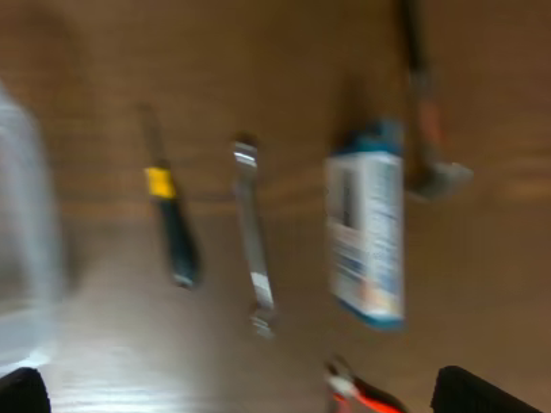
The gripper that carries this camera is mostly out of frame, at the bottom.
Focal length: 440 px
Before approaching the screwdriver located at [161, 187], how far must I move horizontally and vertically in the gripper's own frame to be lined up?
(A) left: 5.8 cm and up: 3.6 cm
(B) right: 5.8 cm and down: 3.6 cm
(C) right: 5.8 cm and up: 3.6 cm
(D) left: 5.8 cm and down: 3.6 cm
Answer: D
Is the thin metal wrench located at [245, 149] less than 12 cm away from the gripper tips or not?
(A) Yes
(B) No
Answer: B
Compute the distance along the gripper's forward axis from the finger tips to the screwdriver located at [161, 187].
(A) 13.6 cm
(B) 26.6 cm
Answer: B
